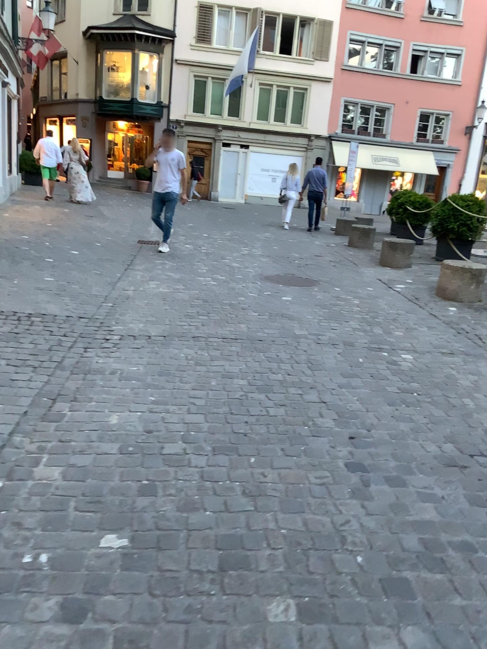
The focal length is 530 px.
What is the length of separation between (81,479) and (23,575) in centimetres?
52

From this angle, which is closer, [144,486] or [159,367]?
[144,486]

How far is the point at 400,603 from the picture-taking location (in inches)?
63.2

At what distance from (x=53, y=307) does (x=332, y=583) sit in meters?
3.46

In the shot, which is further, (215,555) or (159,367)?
(159,367)

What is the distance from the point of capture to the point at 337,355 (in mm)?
3863

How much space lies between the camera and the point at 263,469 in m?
2.29

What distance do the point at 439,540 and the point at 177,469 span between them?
1040mm

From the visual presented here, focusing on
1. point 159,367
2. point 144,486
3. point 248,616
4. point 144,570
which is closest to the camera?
point 248,616

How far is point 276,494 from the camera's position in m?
2.11

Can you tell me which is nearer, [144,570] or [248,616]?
[248,616]

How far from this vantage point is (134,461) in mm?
2271

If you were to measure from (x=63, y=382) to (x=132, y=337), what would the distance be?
3.04 ft

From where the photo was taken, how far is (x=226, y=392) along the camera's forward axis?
3.05 metres

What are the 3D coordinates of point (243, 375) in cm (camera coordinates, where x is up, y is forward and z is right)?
(-36, 333, 1)

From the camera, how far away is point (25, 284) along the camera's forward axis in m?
4.91

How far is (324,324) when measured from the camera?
4.62 metres

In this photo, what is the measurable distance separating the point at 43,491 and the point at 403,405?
1997 millimetres

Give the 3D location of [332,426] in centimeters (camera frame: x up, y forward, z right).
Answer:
(-56, 275, 46)

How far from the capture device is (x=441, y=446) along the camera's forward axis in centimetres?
264

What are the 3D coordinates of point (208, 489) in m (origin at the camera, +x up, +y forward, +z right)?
(-0.68, 2.11, -0.14)

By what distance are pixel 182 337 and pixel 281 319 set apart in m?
1.03

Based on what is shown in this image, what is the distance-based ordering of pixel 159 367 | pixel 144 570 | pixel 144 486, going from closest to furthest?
1. pixel 144 570
2. pixel 144 486
3. pixel 159 367
